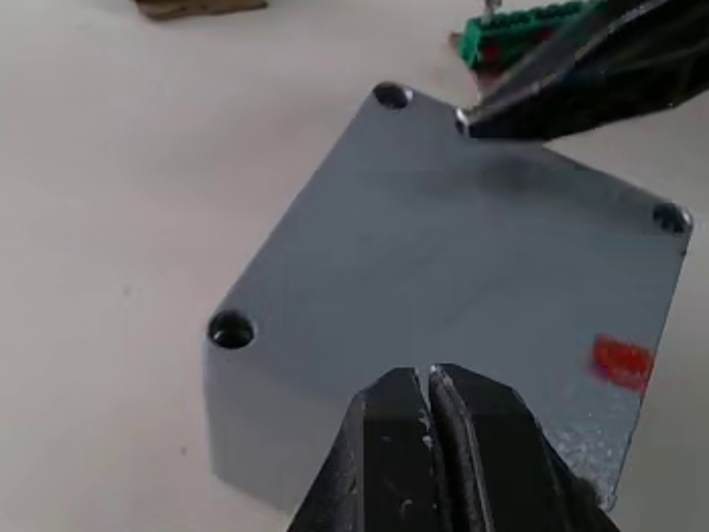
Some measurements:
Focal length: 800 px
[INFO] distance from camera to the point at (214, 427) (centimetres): 15.0
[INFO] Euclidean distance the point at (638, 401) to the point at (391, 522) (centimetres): 8.5
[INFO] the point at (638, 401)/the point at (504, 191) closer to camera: point at (638, 401)
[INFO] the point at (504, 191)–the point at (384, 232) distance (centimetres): 2.6
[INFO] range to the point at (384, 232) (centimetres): 14.9
